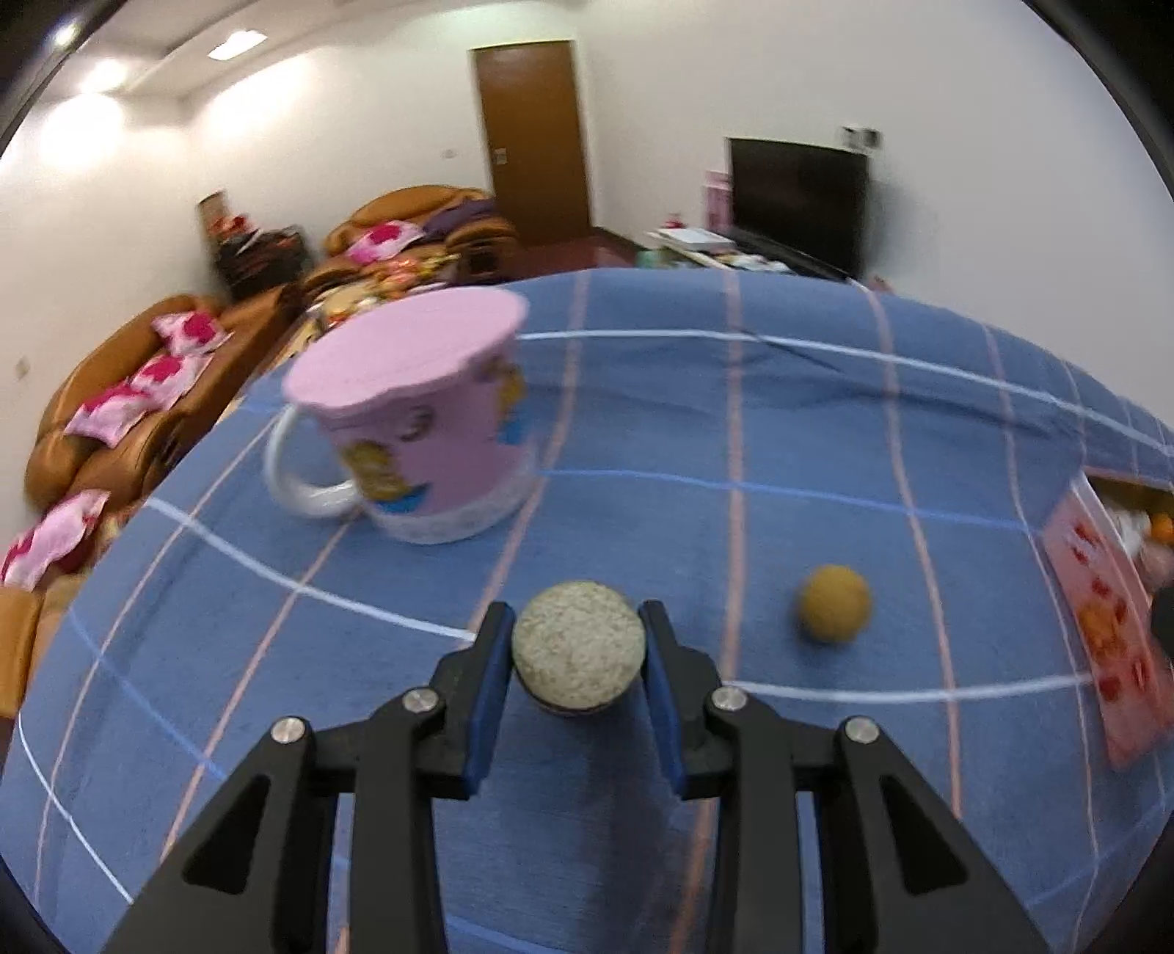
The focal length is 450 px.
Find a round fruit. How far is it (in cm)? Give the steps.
Pixel: (578, 646)
Endpoints: (512, 647), (645, 647)
Apparent size = 645 - 512 = 133 px
True size ≈ 3.1 cm
Distance from the camera = focal length * true size / apparent size = 450 * 3.1 / 133 = 10.5 cm
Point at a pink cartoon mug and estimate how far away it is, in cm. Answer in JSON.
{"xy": [434, 434], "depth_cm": 14.8}
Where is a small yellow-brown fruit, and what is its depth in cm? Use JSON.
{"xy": [835, 602], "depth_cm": 12.2}
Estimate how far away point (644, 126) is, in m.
2.22
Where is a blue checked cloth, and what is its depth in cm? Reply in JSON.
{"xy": [808, 412], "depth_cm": 20.5}
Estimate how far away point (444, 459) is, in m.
0.16
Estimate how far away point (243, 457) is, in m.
0.21
